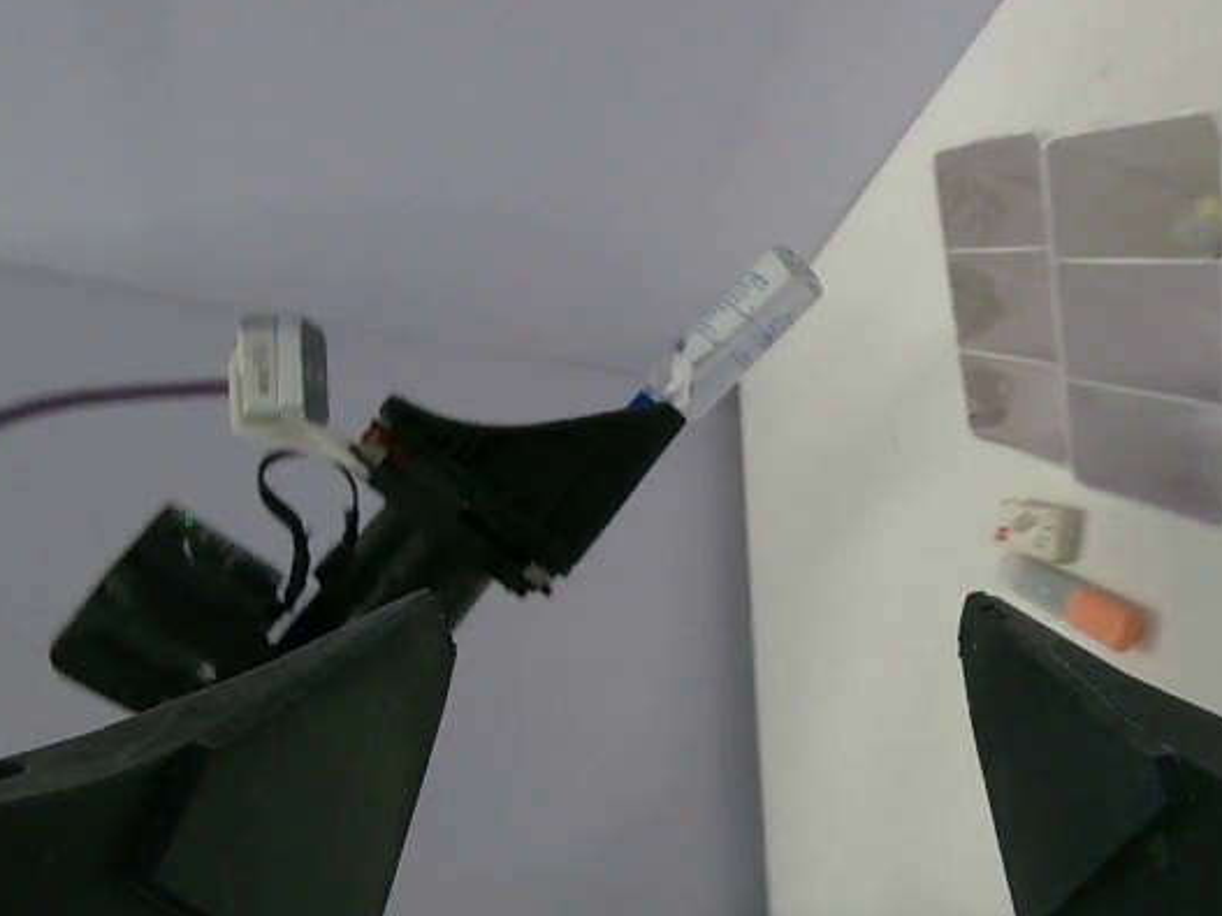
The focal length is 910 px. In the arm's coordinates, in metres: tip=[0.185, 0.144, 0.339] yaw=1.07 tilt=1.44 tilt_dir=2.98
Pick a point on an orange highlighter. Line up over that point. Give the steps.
Orange highlighter: pixel (1090, 608)
Going straight down, the gripper lands: right of the image
Error right in the image: about -0.243 m
Error up in the image: about 0.078 m
Image right, in the arm's axes = (cos(yaw), sin(yaw)) = (cos(1.07), sin(1.07)) = (0.480, 0.877)
Image up, in the arm's axes = (-sin(yaw), cos(yaw)) = (-0.877, 0.480)
Move = error right * image right + error up * image up = -0.243 * (0.480, 0.877) + 0.078 * (-0.877, 0.480) = (-0.185, -0.176) m
Goal = tip + move = (0.185, 0.144) + (-0.185, -0.176) = (0.000, -0.032) m
Distance to move = sqrt((-0.185)^2 + (-0.176)^2) = 0.255 m
Lined up already (within 0.02 m)? 0.255 >= 0.02, so no
